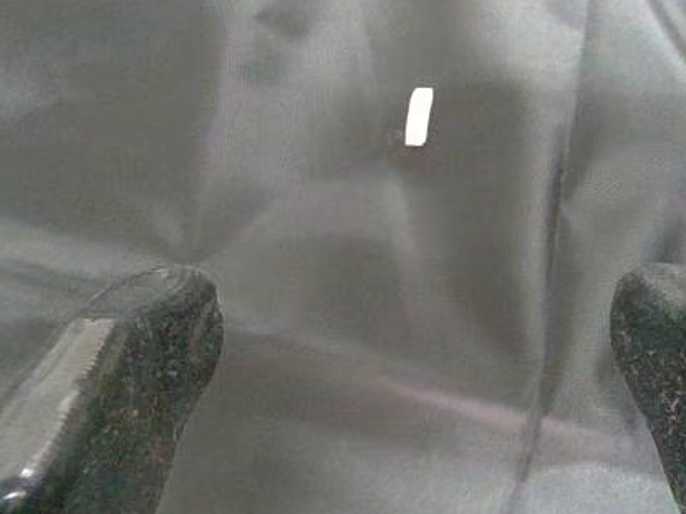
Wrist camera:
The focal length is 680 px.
Which has more distance from the camera: the spot at (630, 330) or the spot at (327, 247)?
the spot at (327, 247)
Do you think the spot at (608, 83) or the spot at (121, 455) is closer to the camera?
the spot at (121, 455)
closer one? the spot at (504, 448) / the spot at (121, 360)
the spot at (121, 360)
